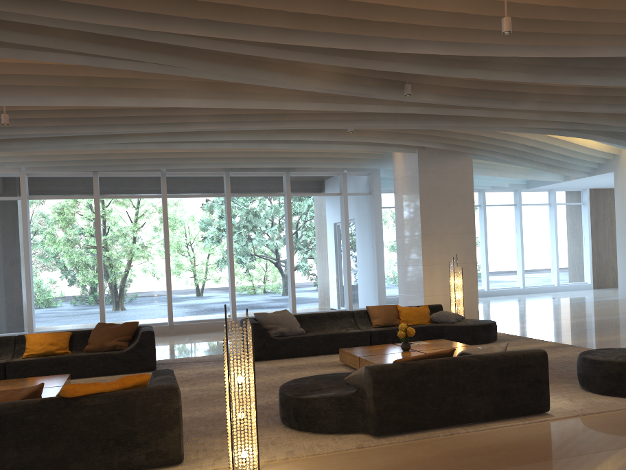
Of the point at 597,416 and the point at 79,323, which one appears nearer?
the point at 597,416

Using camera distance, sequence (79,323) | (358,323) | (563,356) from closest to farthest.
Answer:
(563,356), (358,323), (79,323)

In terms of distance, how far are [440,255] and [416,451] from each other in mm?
8166

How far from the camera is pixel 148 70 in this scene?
6.51 meters

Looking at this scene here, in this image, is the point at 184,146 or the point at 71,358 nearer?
the point at 71,358

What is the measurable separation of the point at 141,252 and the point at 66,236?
5.02 feet

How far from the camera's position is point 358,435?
16.0 ft

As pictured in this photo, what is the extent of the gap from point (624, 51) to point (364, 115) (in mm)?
3837

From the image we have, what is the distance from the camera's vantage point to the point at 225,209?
45.4 ft

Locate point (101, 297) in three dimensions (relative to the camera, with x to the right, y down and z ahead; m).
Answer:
(-4.41, 1.31, 12.81)

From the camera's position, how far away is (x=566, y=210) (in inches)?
826

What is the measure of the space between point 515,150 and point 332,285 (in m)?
5.18

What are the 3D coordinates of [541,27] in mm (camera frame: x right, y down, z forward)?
(2329, -2101, 6253)

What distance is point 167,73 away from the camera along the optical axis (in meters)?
6.59

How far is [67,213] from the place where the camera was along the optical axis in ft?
42.4

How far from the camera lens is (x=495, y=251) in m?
20.1

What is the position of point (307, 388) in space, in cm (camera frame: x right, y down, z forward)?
(-5, 136, 535)

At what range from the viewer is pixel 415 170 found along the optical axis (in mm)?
12407

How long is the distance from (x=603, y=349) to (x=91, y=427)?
5.13 m

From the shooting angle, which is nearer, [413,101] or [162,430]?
[162,430]

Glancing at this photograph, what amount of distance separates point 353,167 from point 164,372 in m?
9.48

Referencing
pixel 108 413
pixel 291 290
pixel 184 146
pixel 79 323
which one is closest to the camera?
pixel 108 413

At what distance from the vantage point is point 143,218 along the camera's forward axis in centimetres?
1335
